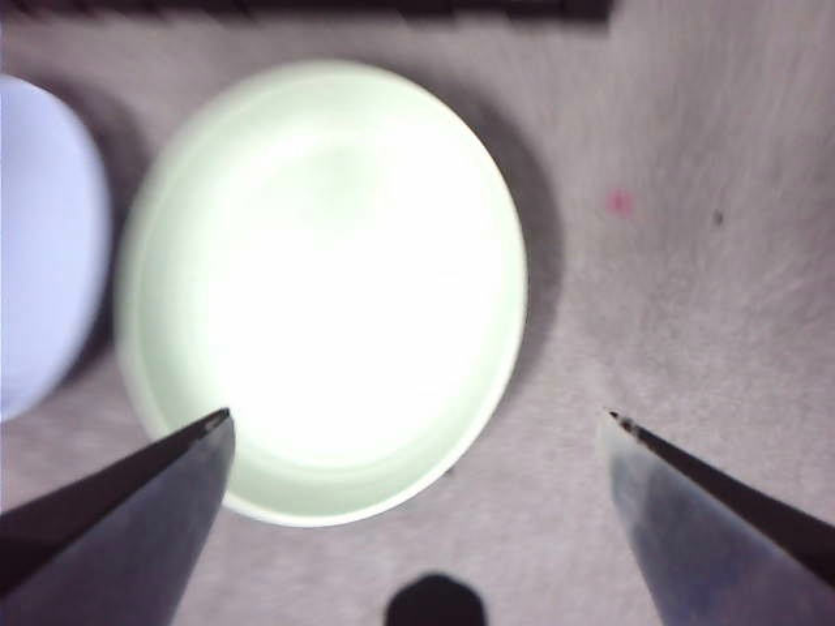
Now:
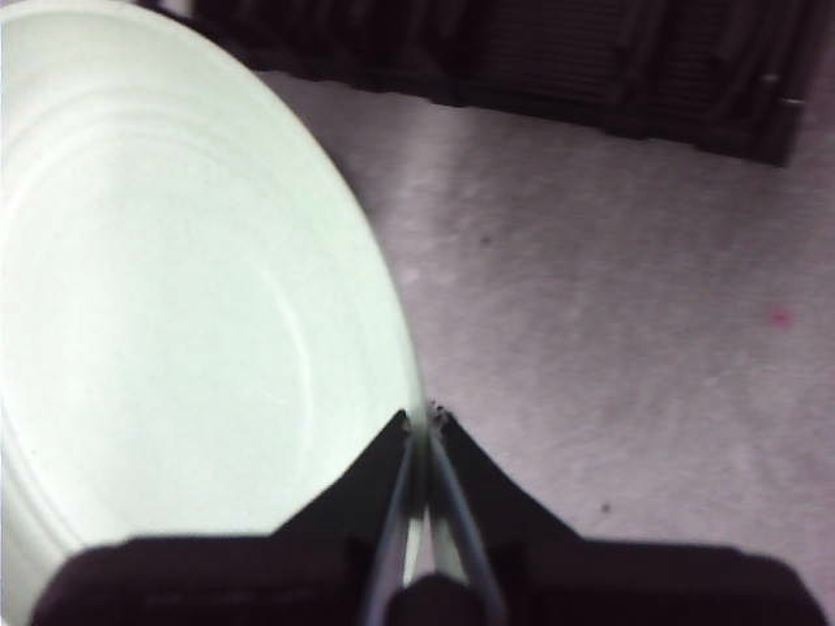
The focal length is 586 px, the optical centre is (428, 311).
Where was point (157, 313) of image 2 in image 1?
out of view
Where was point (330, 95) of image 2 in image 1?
[96, 31]
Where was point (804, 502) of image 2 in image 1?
[677, 423]
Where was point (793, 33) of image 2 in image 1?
out of view
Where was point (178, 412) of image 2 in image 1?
out of view
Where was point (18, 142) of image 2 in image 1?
out of view
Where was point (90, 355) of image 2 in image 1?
out of view
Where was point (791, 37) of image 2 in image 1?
out of view
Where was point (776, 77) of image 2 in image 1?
out of view
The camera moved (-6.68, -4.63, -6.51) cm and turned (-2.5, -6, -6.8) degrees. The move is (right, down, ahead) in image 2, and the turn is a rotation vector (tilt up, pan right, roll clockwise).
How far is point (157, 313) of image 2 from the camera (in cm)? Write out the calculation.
In image 1: out of view, so can't triangulate
Estimated depth ≈ 17.9 cm
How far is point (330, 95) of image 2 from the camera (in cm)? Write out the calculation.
In image 1: (96, 31)
Lens distortion: small
Without the rotation = (96, 31) rotated by (2.5, 6, 6.8) degrees = (201, -19)
Parallax in x = 201 - 330 = -129 px
Pixels from centre = 201 - 428 = -227 px
Depth = (focal length × move right - pixels from centre × move ahead) / parallax = (586 × (-6.68) - (-227) × (-6.51)) / (-129) = (-3914.48 - 1477.77) / (-129) = -5392.25 / (-129) = 41.8 cm
